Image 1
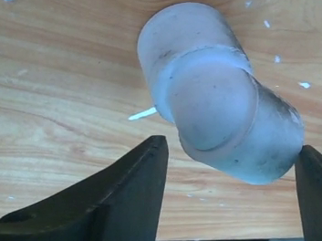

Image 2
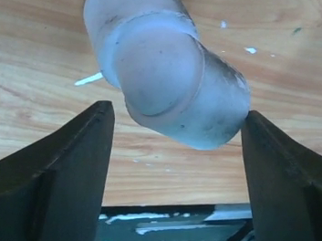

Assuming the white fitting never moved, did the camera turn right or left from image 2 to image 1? Left
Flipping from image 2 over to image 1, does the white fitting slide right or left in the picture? Right
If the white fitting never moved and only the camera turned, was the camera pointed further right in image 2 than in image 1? Yes
